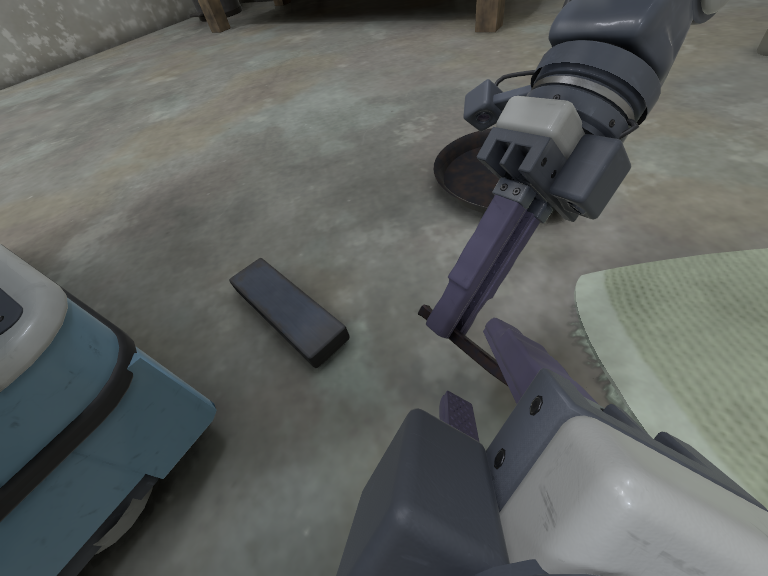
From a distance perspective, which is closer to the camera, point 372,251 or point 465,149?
point 372,251

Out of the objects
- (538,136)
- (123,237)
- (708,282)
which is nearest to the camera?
(538,136)

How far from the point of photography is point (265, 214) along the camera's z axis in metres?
0.598

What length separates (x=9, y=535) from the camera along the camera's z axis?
0.203 meters

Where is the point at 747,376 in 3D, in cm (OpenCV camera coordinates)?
(33.5, 8.2, 30.8)

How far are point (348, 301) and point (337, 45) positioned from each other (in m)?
1.198

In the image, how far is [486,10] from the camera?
1.038 m

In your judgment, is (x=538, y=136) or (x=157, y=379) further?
(x=157, y=379)

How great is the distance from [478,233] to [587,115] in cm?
8.3

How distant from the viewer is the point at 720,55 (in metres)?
0.751

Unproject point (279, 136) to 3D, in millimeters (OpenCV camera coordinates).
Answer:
(-249, -361, 796)

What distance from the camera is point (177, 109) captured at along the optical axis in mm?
1015

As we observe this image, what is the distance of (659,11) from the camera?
15.8cm

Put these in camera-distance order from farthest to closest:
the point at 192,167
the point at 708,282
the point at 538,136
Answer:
1. the point at 192,167
2. the point at 708,282
3. the point at 538,136

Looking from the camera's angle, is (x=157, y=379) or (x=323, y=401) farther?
(x=323, y=401)

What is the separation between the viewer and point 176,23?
1973 millimetres

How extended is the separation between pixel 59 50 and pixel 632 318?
8.236 ft

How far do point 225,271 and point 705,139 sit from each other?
81.9 centimetres

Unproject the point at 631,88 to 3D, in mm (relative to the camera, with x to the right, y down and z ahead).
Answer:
(129, -104, 173)

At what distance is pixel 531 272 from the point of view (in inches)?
17.03

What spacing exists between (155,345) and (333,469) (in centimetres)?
29.9

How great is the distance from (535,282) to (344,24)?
4.986 feet

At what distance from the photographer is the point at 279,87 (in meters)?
1.016
